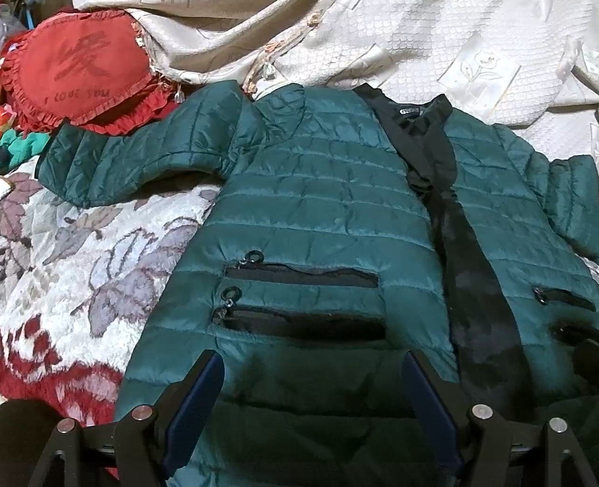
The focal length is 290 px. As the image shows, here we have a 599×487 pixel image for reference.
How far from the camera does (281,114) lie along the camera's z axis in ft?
1.293

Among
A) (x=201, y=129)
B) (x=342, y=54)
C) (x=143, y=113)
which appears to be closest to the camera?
(x=201, y=129)

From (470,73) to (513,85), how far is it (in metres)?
0.090

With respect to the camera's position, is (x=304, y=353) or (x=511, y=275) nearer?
(x=304, y=353)

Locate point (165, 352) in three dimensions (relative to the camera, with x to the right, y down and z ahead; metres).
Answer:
(-0.086, 0.067, 0.160)

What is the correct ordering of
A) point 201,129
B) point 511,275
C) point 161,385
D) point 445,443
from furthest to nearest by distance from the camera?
point 201,129 → point 511,275 → point 161,385 → point 445,443

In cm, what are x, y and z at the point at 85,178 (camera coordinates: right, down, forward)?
(-33.0, -11.1, 35.1)

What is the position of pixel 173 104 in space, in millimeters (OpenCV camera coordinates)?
(-243, -275, 477)

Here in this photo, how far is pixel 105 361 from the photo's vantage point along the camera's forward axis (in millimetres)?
172

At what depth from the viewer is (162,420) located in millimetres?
64

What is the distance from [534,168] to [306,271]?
0.390 meters

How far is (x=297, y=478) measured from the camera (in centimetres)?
11.2

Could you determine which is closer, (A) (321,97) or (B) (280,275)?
(B) (280,275)

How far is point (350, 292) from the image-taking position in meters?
0.191

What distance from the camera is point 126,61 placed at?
39.5 cm

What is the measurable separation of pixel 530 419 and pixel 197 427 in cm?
20.1

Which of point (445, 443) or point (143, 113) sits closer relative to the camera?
point (445, 443)

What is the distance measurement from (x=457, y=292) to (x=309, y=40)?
0.471 metres

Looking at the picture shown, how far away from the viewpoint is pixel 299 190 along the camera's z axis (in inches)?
11.05

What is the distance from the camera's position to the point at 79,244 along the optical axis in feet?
0.906

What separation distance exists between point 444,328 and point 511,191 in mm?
289

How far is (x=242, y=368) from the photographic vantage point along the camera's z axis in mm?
154

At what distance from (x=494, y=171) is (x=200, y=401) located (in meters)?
0.438
